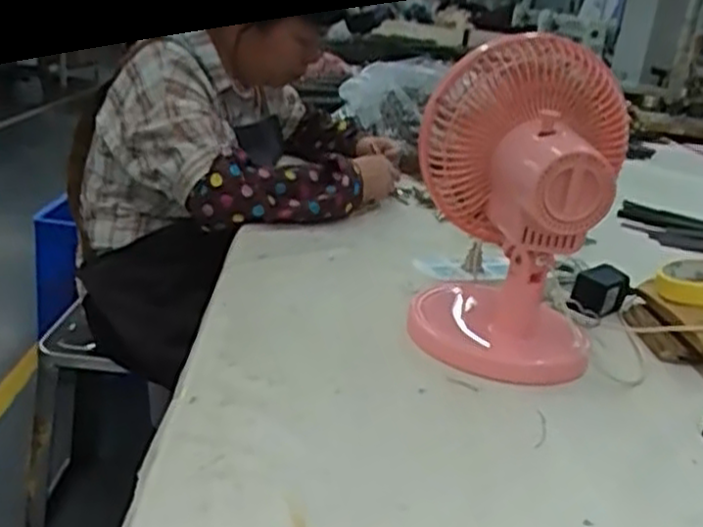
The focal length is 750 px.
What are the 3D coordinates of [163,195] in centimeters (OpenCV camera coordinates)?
(-29.3, -10.6, 117.2)

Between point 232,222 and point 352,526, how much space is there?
67.3cm

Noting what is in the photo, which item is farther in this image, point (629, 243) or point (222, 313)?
point (629, 243)

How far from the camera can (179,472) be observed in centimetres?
53.3

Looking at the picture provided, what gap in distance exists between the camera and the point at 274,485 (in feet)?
1.72

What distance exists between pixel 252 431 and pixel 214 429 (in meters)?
0.03

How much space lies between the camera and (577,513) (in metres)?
0.54

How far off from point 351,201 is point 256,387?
0.58 m

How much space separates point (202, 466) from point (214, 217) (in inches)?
24.60

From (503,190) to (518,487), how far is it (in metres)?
0.34

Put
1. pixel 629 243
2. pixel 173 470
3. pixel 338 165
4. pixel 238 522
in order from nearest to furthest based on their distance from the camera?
pixel 238 522 < pixel 173 470 < pixel 338 165 < pixel 629 243

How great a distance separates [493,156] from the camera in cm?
76.1

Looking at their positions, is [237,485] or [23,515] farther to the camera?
[23,515]

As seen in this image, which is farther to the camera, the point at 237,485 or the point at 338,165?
the point at 338,165

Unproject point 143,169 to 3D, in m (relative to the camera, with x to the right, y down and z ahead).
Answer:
(-0.330, -0.148, 1.197)

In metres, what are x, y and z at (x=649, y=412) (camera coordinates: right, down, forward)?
(0.284, 0.142, 0.719)

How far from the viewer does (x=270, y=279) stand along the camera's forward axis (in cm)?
87.8

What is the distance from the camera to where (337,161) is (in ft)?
4.00

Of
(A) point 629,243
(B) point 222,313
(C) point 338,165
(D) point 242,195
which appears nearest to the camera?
(B) point 222,313

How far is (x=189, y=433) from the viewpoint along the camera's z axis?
56.9 centimetres

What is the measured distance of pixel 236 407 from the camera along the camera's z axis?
59.8cm

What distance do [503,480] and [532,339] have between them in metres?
0.26

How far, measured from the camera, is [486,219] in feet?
2.76
